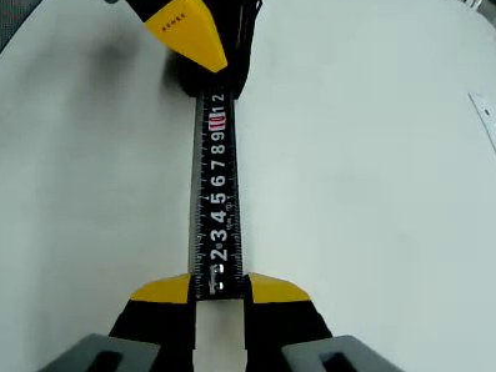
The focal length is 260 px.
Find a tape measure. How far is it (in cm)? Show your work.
Pixel: (215, 229)
Edges: (194, 192), (238, 192)
Size in the image = 238 - 194 = 44 px
Real size ≈ 2.2 cm
Depth = focal length × real size / size in the image = 260 × 2.2 / 44 = 13.0 cm
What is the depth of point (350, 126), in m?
0.180
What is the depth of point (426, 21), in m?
0.300
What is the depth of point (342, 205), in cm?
15.0
